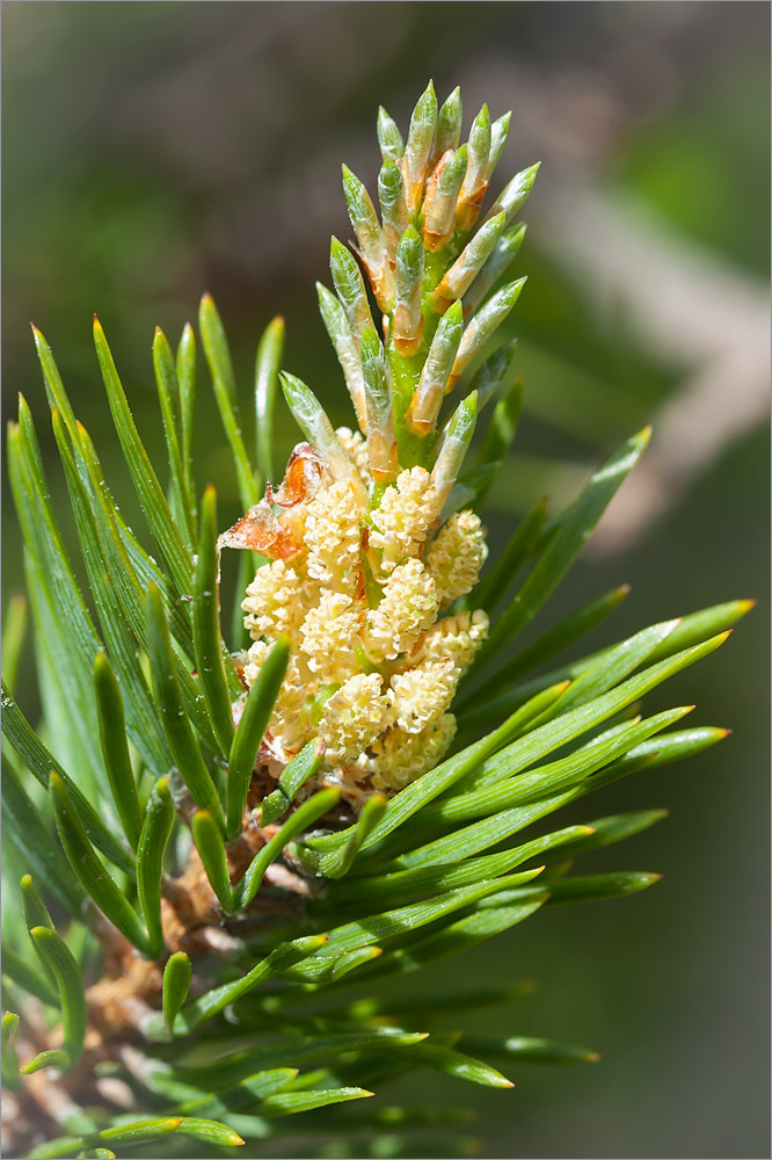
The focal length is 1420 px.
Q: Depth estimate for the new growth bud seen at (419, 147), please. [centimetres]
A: It's 11.7cm away.
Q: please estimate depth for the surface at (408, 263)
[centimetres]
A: Around 11.4cm.
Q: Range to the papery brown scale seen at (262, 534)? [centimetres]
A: Around 12.1cm.
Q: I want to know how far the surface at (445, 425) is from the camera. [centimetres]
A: It's about 12.2cm away.
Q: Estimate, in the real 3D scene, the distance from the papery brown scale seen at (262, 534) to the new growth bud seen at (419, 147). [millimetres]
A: Around 35mm.
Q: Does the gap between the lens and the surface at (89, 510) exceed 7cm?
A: yes
